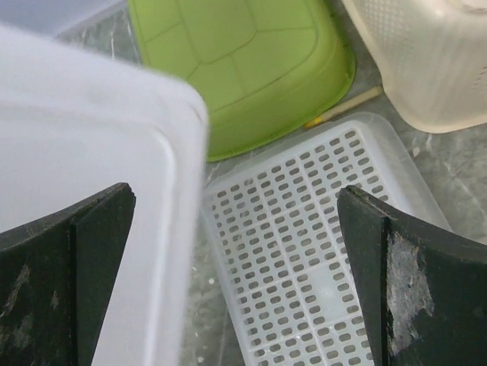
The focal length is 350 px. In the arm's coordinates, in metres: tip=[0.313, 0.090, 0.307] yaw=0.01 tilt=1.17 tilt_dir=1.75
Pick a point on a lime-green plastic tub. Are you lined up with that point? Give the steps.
Lime-green plastic tub: at (230, 16)
Spot straight below the gripper: (321, 218)
Gap right in the image ~ -0.104 m
Gap up in the image ~ 0.253 m
Image right, in the arm's axes = (cos(yaw), sin(yaw)) = (cos(0.01), sin(0.01)) = (1.000, 0.010)
Image up, in the arm's axes = (-sin(yaw), cos(yaw)) = (-0.010, 1.000)
Move = gap right * image right + gap up * image up = -0.104 * (1.000, 0.010) + 0.253 * (-0.010, 1.000) = (-0.107, 0.252) m
Goal = tip + move = (0.313, 0.090) + (-0.107, 0.252) = (0.206, 0.342) m
Length of the move = sqrt((-0.107)**2 + 0.252**2) = 0.274 m
Lined up (within 0.02 m)? 0.274 >= 0.02, so no
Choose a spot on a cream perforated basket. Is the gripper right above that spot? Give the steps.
Cream perforated basket: at (435, 5)
Spot straight below the gripper: (321, 218)
Gap right in the image ~ 0.103 m
Gap up in the image ~ 0.140 m
Image right, in the arm's axes = (cos(yaw), sin(yaw)) = (cos(0.01), sin(0.01)) = (1.000, 0.010)
Image up, in the arm's axes = (-sin(yaw), cos(yaw)) = (-0.010, 1.000)
Move = gap right * image right + gap up * image up = 0.103 * (1.000, 0.010) + 0.140 * (-0.010, 1.000) = (0.102, 0.141) m
Goal = tip + move = (0.313, 0.090) + (0.102, 0.141) = (0.415, 0.231) m
Length of the move = sqrt(0.102**2 + 0.141**2) = 0.174 m
Lined up (within 0.02 m)? 0.174 >= 0.02, so no
